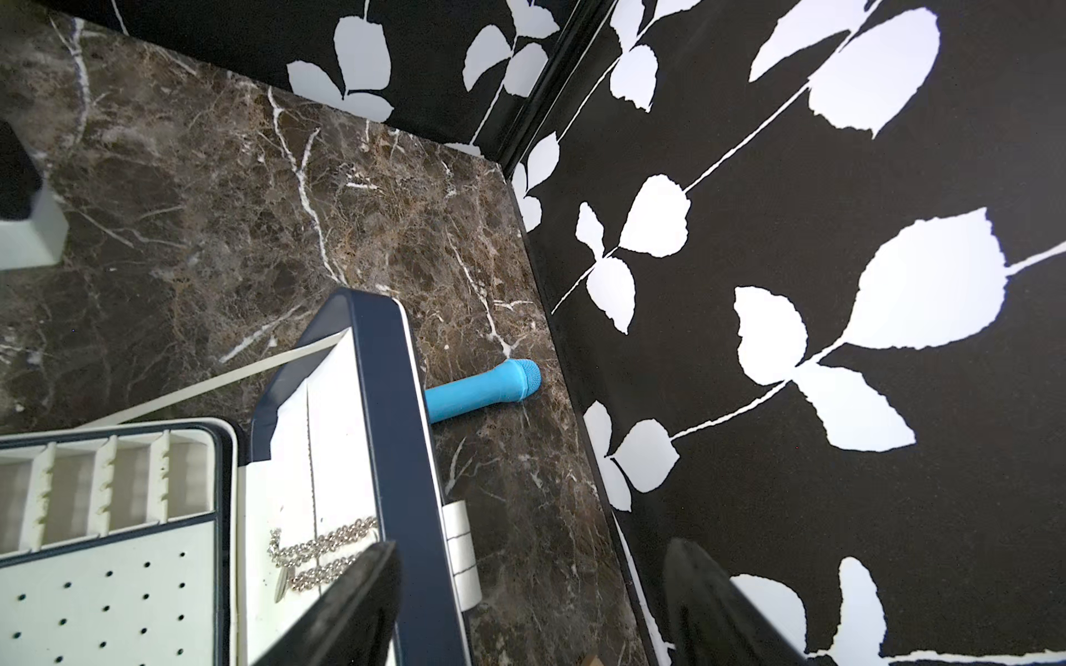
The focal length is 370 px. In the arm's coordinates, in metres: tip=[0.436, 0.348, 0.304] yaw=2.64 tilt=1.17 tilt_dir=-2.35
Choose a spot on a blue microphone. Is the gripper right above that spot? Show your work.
Blue microphone: at (508, 382)
Going straight down, the gripper lands at: (435, 579)
Gap right in the image ≈ 0.118 m
Gap up in the image ≈ 0.198 m
Image right, in the arm's axes = (cos(yaw), sin(yaw)) = (cos(2.64), sin(2.64)) = (-0.877, 0.481)
Image up, in the arm's axes = (-sin(yaw), cos(yaw)) = (-0.481, -0.877)
Move = gap right · image right + gap up · image up = 0.118 · (-0.877, 0.481) + 0.198 · (-0.481, -0.877) = (-0.199, -0.117) m
Target = tip + move = (0.436, 0.348) + (-0.199, -0.117) = (0.237, 0.231) m
Length of the move = √((-0.199)² + (-0.117)²) = 0.231 m
Lined up (within 0.02 m)? 0.231 ≥ 0.02, so no
